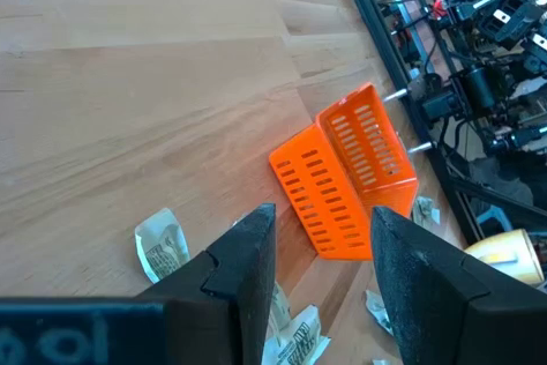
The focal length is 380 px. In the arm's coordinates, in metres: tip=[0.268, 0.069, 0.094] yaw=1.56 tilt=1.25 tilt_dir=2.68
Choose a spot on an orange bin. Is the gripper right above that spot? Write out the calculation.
Orange bin: at (331, 181)
Going straight down, the gripper lands at: (126, 298)
Gap right in the image ~ 0.090 m
Gap up in the image ~ 0.090 m
Image right, in the arm's axes = (cos(yaw), sin(yaw)) = (cos(1.56), sin(1.56)) = (0.011, 1.000)
Image up, in the arm's axes = (-sin(yaw), cos(yaw)) = (-1.000, 0.011)
Move = gap right * image right + gap up * image up = 0.090 * (0.011, 1.000) + 0.090 * (-1.000, 0.011) = (-0.089, 0.091) m
Goal = tip + move = (0.268, 0.069) + (-0.089, 0.091) = (0.179, 0.160) m
Distance to move = sqrt((-0.089)**2 + 0.091**2) = 0.127 m
Lined up (within 0.02 m)? 0.127 >= 0.02, so no
